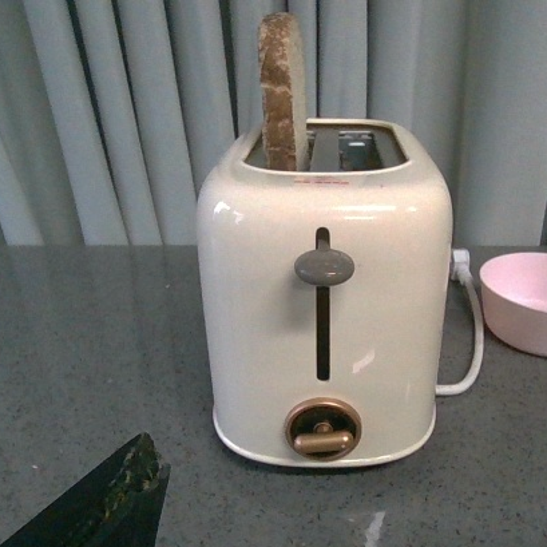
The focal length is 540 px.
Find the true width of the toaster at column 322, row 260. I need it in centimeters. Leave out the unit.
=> 11.7
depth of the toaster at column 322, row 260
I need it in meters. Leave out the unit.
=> 0.210
